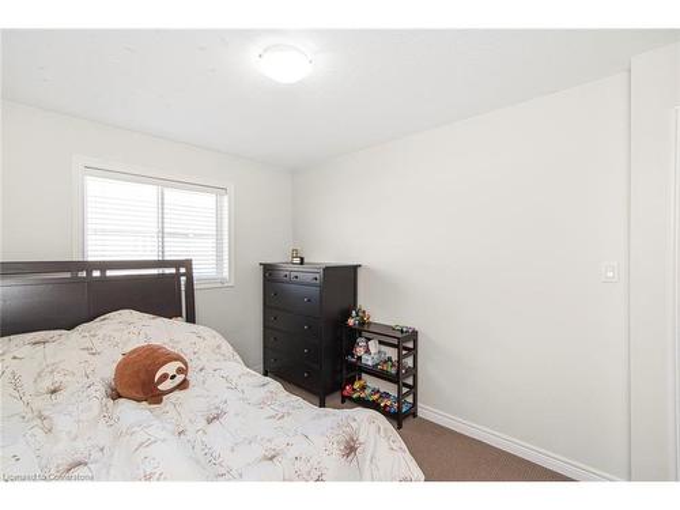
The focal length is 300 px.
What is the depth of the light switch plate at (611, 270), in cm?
166.5
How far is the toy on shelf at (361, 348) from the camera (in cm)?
265.8
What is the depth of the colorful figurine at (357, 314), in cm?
275.2
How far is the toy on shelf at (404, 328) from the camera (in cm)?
250.3
